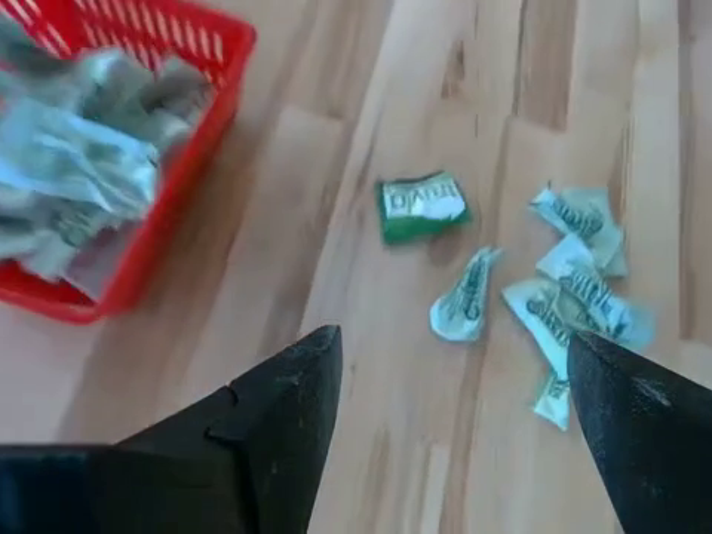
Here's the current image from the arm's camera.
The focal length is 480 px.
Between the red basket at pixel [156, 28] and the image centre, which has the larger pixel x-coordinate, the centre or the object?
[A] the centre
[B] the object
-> A
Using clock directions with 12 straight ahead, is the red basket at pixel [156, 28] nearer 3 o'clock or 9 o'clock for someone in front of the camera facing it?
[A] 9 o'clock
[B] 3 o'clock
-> B
